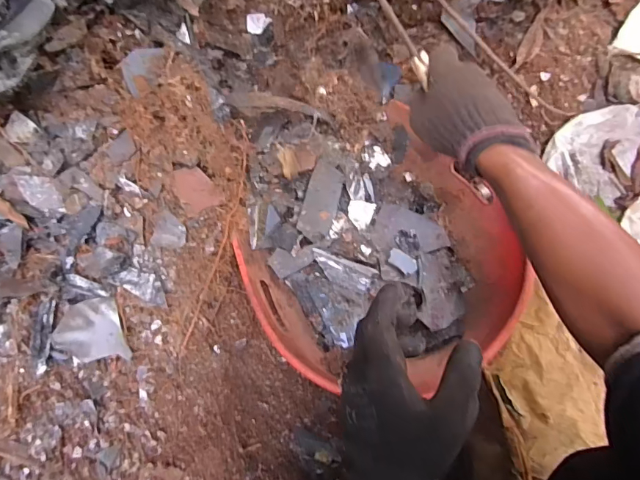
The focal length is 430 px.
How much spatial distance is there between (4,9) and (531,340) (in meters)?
0.797

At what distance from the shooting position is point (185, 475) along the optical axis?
1.826 feet

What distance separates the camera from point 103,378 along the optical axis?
1.815 ft

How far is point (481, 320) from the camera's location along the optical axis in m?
0.606

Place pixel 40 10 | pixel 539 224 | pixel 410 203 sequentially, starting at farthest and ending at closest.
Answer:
pixel 410 203 → pixel 40 10 → pixel 539 224

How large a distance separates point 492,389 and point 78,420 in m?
0.534

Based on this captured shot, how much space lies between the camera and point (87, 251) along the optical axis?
561 millimetres

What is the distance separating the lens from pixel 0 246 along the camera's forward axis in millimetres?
544

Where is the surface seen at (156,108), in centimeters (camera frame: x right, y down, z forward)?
(-22.3, -17.9, 58.2)

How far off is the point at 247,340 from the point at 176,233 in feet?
0.647

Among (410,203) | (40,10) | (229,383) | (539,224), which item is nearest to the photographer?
(539,224)

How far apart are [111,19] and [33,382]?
0.509m

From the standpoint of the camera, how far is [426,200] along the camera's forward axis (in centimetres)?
70.5

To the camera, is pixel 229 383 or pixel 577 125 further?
pixel 577 125

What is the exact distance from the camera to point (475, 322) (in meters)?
0.608

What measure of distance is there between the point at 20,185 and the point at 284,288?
0.386m

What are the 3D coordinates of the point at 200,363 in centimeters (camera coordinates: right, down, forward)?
(-16.6, 17.1, 59.4)

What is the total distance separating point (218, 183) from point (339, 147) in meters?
0.207

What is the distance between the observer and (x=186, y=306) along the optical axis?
0.585 m

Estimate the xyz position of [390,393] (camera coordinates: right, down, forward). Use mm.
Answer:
(48, 106, 299)

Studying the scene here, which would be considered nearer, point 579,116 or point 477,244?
point 477,244

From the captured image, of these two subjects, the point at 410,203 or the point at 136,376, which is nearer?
the point at 136,376

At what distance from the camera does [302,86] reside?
66.3 centimetres
